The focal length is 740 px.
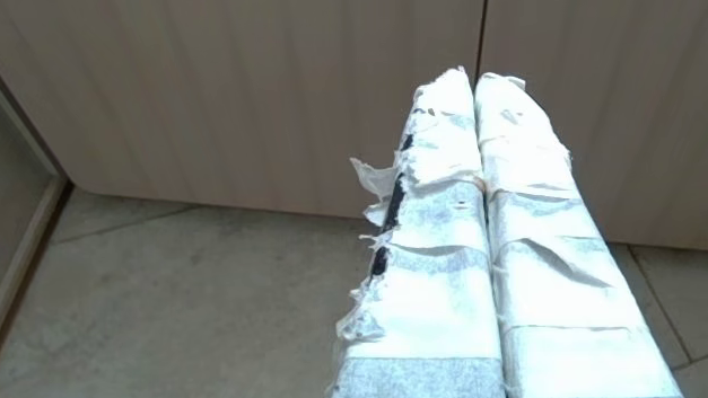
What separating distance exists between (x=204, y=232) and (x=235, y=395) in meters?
0.196

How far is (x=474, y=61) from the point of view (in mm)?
569

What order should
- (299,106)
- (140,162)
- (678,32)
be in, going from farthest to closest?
(140,162), (299,106), (678,32)

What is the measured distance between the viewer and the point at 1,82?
0.729 metres

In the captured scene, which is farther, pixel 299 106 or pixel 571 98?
pixel 299 106

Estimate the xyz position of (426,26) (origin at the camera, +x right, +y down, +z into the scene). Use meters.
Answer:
(0.055, -0.129, 0.542)

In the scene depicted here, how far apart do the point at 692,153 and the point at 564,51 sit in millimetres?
179

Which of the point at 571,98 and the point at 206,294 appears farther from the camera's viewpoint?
the point at 206,294

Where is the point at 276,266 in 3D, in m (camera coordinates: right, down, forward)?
(-0.085, 0.075, 0.845)

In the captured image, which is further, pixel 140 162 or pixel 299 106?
pixel 140 162

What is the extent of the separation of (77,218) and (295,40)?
44.5 cm

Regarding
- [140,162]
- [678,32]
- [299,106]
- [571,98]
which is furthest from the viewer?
[140,162]

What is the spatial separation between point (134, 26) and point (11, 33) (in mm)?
113

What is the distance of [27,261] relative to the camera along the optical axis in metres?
0.840

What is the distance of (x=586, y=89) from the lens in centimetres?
57.6

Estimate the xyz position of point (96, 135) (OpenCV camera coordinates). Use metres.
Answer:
(-0.250, -0.063, 0.740)

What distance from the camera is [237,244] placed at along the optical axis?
0.862 m

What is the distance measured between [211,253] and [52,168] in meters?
0.203

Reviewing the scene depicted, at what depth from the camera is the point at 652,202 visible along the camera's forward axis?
2.312 ft

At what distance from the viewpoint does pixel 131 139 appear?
73.9 cm

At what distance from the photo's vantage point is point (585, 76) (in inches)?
22.04

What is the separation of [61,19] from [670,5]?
1.518 feet

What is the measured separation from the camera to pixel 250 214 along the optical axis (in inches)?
34.82
